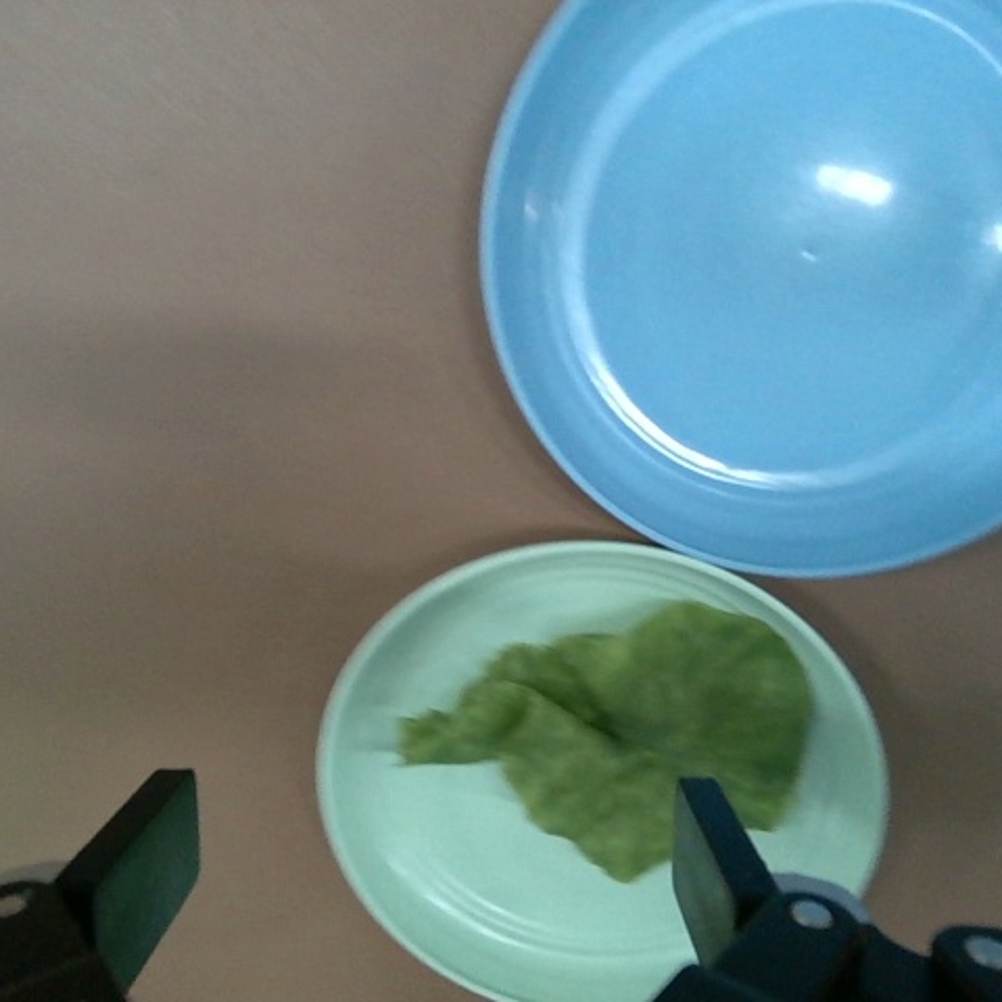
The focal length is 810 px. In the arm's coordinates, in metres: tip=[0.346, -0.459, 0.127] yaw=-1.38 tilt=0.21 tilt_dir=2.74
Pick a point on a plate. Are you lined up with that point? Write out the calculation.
Plate: at (497, 902)
Spot straight below the gripper: (498, 603)
Gap right in the picture ≈ -0.004 m
Gap up in the picture ≈ -0.130 m
Picture right, in the arm's axes = (cos(yaw), sin(yaw)) = (cos(-1.38), sin(-1.38)) = (0.190, -0.982)
Picture up, in the arm's axes = (-sin(yaw), cos(yaw)) = (0.982, 0.190)
Move = gap right × picture right + gap up × picture up = -0.004 × (0.190, -0.982) + (-0.130) × (0.982, 0.190) = (-0.128, -0.021) m
Goal = tip + move = (0.346, -0.459) + (-0.128, -0.021) = (0.218, -0.480) m
Length of the move = √((-0.128)² + (-0.021)²) = 0.130 m
Lined up (within 0.02 m)? 0.130 ≥ 0.02, so no
